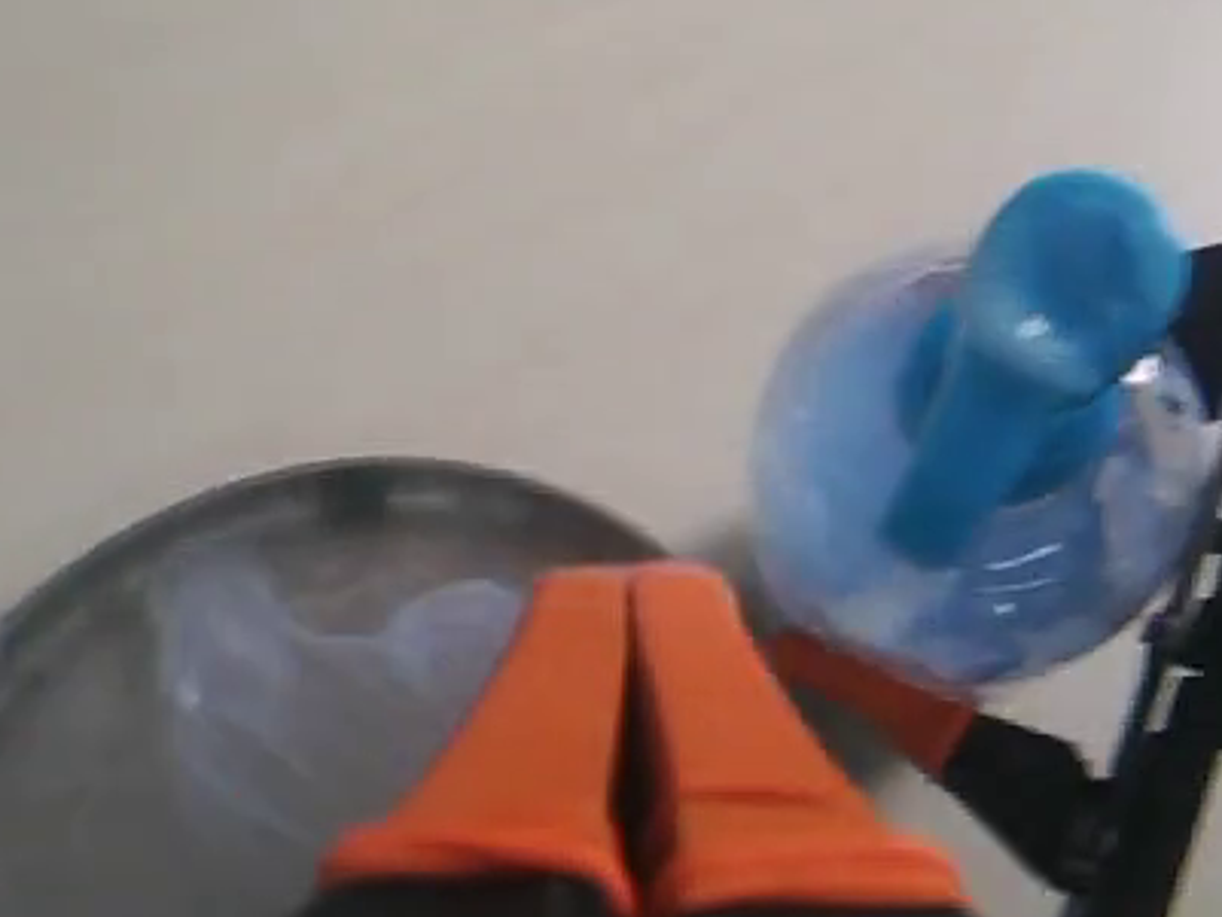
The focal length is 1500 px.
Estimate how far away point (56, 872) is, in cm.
38.5
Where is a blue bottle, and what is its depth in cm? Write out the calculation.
Location: (1013, 543)
Opposite edges: (893, 263), (1096, 642)
Apparent size = sqrt((1096 - 893)^2 + (642 - 263)^2) = 430 px
Actual size ≈ 9.2 cm
Depth = focal length * actual size / apparent size = 1500 * 9.2 / 430 = 32.1 cm
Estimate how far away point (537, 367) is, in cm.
47.7
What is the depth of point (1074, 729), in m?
0.435
